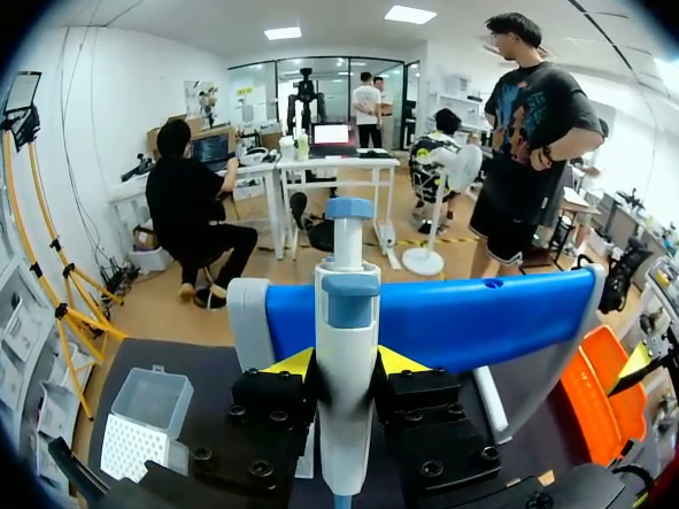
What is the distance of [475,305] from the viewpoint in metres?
0.12

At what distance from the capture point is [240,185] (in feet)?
9.63

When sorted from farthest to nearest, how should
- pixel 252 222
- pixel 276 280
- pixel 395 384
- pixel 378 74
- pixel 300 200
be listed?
pixel 378 74
pixel 252 222
pixel 276 280
pixel 300 200
pixel 395 384

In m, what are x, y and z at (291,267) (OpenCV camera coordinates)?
(-0.361, 0.095, 1.804)

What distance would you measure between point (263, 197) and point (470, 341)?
3.11m

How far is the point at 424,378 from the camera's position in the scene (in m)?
0.07

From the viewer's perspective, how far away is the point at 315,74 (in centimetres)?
427.7

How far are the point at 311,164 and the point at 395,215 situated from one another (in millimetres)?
1340

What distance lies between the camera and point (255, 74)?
4.06 m

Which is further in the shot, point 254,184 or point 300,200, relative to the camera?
point 254,184

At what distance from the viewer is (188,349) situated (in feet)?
1.20

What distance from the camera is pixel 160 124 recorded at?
220.0 centimetres

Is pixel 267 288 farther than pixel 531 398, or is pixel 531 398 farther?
pixel 531 398

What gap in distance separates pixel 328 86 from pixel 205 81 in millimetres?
2635

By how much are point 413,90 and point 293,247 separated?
4846mm

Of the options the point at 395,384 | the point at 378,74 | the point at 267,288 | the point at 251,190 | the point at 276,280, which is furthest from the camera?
the point at 378,74

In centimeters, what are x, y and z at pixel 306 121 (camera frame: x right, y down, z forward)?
(-38.1, -151.2, 245.7)

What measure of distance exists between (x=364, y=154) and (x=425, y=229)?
1022mm

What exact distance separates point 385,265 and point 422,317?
1.74 metres

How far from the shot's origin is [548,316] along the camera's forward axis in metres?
0.13

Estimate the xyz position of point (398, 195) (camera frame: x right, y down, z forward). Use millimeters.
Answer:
(743, -746, 2981)

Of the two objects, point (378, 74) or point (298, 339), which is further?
point (378, 74)

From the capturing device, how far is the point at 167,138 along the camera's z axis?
3.098 ft
